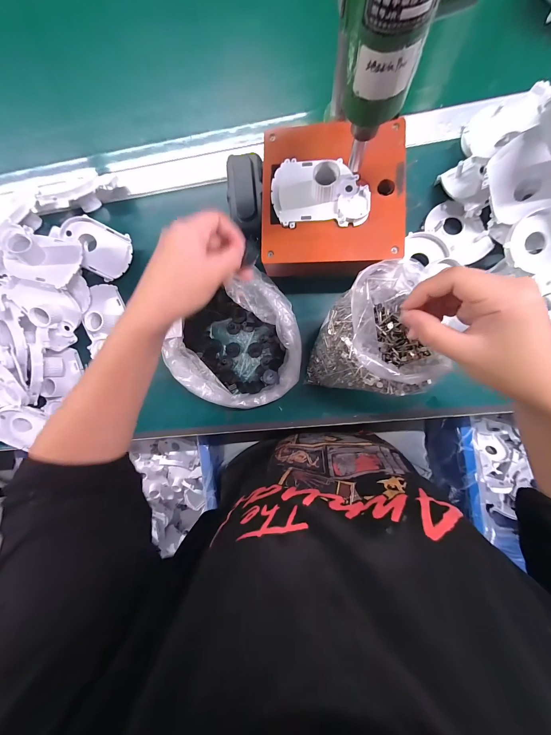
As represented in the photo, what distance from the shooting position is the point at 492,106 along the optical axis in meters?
0.319

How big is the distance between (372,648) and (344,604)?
2.3 centimetres

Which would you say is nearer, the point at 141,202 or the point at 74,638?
the point at 74,638

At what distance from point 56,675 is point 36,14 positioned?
1.950 metres

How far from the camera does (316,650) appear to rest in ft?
0.508

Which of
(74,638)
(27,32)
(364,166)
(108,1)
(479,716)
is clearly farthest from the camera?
(108,1)

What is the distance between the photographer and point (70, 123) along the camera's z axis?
1296mm

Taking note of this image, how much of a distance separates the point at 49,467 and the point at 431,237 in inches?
17.92

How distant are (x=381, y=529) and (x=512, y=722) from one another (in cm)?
9.7

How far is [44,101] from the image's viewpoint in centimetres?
118.5

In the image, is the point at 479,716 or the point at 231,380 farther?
the point at 231,380

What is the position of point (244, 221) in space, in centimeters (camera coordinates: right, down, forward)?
(-4.1, -19.2, 35.4)

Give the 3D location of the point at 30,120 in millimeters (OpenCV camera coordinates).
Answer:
(-1066, -1073, 1174)

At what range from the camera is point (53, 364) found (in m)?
0.364

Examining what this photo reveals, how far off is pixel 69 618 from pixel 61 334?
1.076ft

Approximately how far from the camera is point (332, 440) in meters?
0.375

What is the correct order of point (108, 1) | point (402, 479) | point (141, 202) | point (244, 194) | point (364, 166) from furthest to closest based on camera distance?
1. point (108, 1)
2. point (141, 202)
3. point (244, 194)
4. point (364, 166)
5. point (402, 479)

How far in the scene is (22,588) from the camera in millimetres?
186

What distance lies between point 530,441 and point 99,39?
212.0 centimetres

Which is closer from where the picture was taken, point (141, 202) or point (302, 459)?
point (302, 459)

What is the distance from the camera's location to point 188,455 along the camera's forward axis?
69.3 centimetres

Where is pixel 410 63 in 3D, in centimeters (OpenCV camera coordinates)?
(7.8, -17.5, 15.6)

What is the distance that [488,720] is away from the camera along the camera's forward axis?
0.129 m
